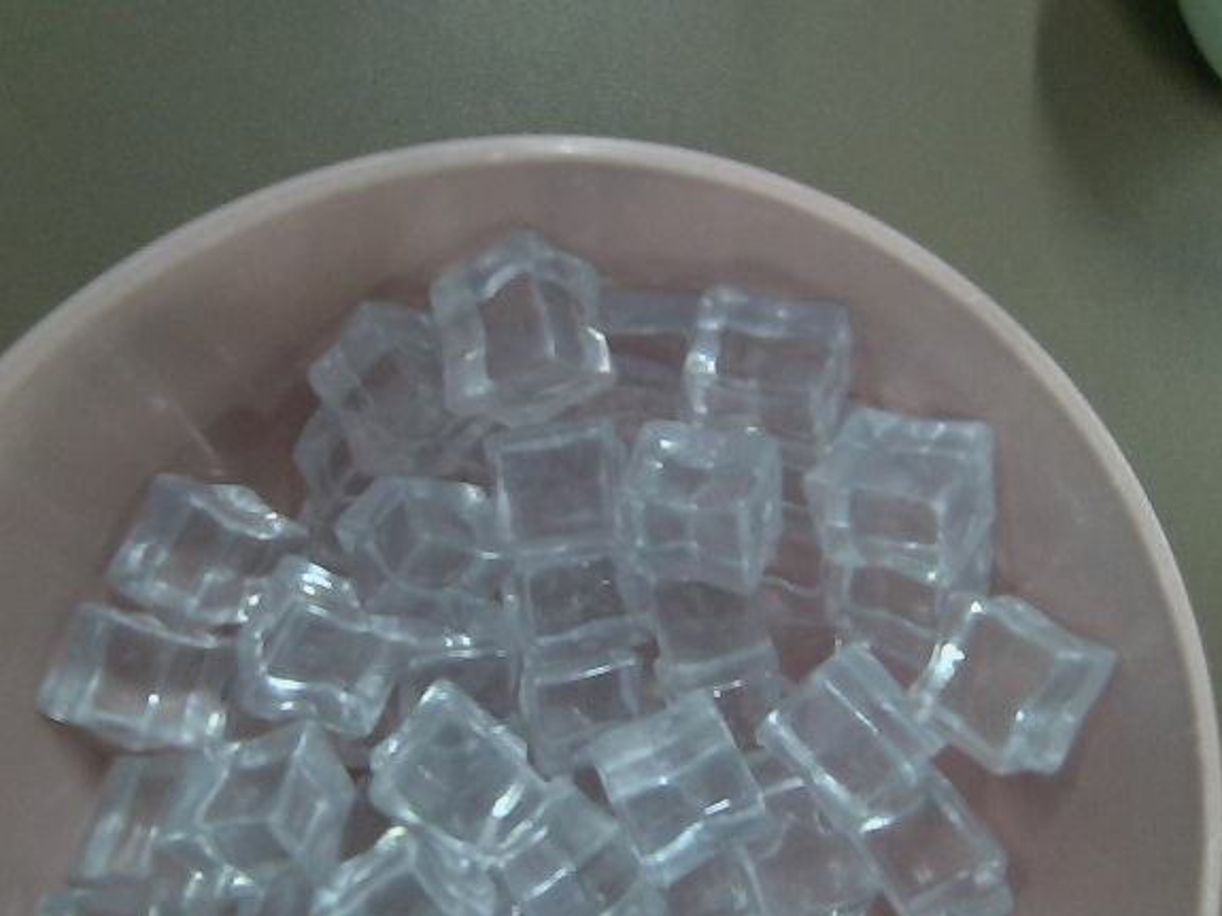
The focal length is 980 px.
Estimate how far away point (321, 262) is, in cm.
13.9
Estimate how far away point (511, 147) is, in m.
0.13
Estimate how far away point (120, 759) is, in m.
0.17
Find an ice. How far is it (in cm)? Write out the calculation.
Position in the image: (1033, 668)
Endpoints: (968, 752), (1044, 615)
Span in the image = sqrt((1044 - 968)^2 + (752 - 615)^2) = 157 px
Physical span: about 2.8 cm
Depth = focal length * physical span / span in the image = 980 * 2.8 / 157 = 17.5 cm
